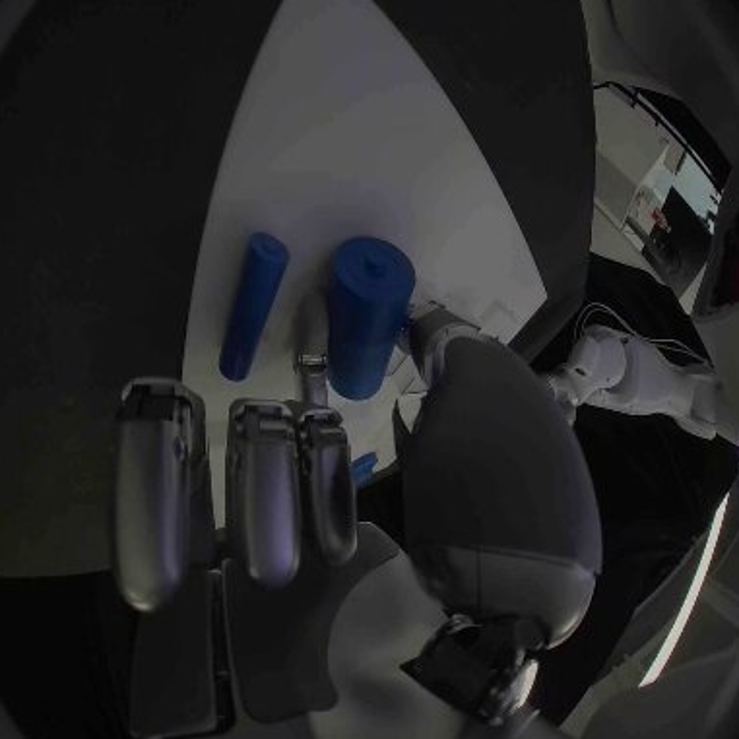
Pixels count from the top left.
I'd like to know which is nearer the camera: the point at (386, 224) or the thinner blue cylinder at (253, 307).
thinner blue cylinder at (253, 307)
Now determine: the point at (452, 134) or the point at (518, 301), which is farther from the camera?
point at (518, 301)
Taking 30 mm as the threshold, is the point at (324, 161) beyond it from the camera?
yes
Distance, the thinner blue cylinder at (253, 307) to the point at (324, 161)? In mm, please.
45
